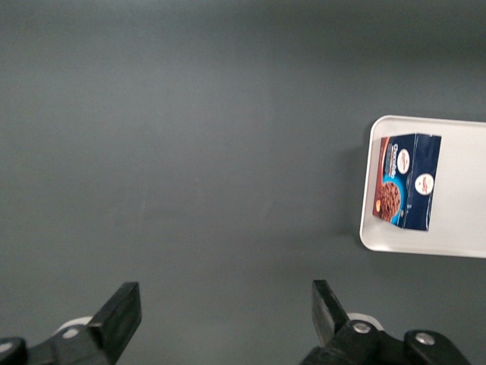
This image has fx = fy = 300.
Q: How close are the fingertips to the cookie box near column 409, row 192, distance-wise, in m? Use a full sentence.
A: The straight-line distance between the gripper tips and the cookie box near column 409, row 192 is 0.406 meters.
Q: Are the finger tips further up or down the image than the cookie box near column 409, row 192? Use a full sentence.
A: The finger tips are further down in the image.
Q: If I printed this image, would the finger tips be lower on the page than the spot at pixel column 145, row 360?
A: No.
